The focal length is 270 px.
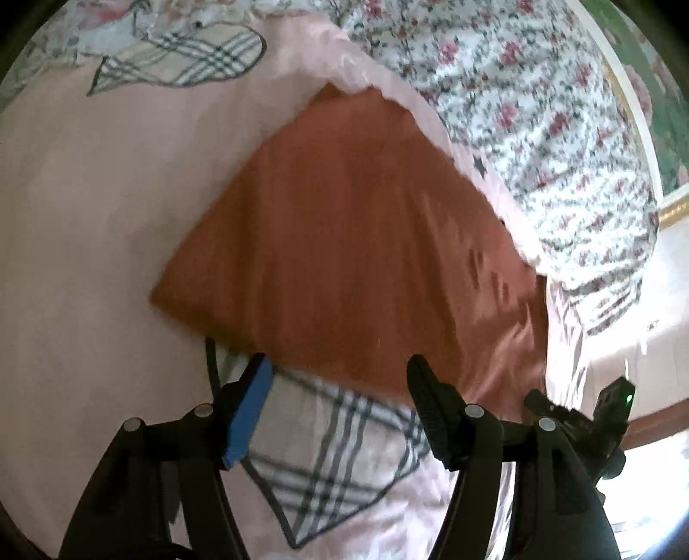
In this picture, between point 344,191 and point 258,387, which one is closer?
point 258,387

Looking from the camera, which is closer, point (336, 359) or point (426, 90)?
point (336, 359)

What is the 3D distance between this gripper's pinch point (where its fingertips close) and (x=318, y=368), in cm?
3.9

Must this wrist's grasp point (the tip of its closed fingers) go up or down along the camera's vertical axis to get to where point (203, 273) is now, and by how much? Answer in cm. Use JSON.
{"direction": "up", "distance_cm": 4.4}

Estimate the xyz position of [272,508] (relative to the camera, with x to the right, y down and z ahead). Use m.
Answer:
(-0.042, 0.136, 0.119)

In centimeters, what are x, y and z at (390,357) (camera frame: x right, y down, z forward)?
(3.8, 5.1, 19.0)

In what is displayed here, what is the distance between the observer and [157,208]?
13.3 centimetres

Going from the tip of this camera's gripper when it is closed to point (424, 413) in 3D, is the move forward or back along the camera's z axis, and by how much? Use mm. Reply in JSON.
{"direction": "back", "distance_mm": 43}

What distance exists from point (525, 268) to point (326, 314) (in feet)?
1.322

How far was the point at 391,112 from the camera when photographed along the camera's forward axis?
0.264 m

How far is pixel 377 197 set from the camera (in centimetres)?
22.8

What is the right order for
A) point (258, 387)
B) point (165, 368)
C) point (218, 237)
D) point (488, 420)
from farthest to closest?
point (218, 237)
point (165, 368)
point (258, 387)
point (488, 420)

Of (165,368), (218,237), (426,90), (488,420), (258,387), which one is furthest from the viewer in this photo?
(426,90)

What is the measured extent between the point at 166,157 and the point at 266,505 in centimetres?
23.9

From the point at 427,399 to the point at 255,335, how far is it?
10.0 cm

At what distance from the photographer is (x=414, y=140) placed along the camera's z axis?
27.7 cm

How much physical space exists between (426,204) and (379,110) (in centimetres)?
12.6

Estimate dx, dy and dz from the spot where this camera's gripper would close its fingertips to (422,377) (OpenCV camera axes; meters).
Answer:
(0.032, -0.001, -0.036)

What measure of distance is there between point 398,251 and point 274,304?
12.3cm

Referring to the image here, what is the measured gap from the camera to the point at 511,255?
0.362m

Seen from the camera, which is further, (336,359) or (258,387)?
(336,359)

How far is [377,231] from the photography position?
0.219 meters

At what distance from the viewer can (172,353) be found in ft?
0.398

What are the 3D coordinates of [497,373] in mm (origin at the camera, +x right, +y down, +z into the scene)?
(201, 107, 283)

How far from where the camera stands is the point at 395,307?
20.6 cm

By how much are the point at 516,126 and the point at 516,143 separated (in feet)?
0.120

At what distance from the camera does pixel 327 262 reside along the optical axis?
0.183m
